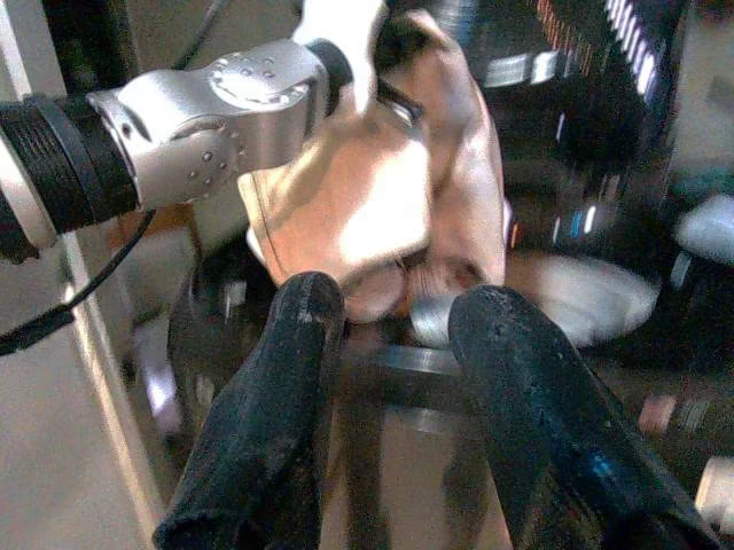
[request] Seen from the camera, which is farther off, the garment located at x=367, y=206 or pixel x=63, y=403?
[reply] Pixel x=63, y=403
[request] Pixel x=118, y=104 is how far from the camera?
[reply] 8.0 in
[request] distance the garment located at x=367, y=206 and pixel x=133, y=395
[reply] 12.7 in
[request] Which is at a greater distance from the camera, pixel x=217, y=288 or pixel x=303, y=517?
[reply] Pixel x=217, y=288
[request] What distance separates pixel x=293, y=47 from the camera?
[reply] 9.7 in
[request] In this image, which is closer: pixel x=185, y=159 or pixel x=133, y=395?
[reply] Pixel x=185, y=159
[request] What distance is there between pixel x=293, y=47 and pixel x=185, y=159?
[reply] 3.5 in
